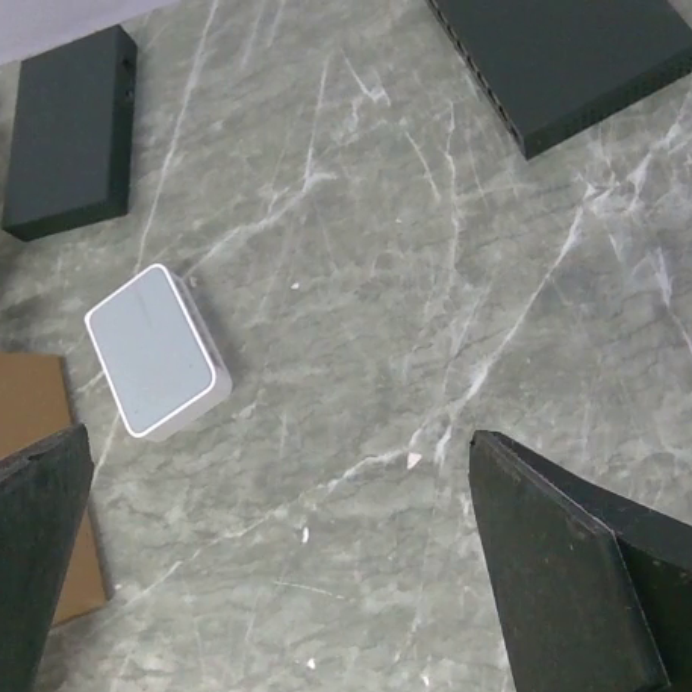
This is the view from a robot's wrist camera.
Relative to the end effector, the box at (167, 374) falls on the left.
From where the picture was taken, the box at (167, 374) is about 41.1 cm away.
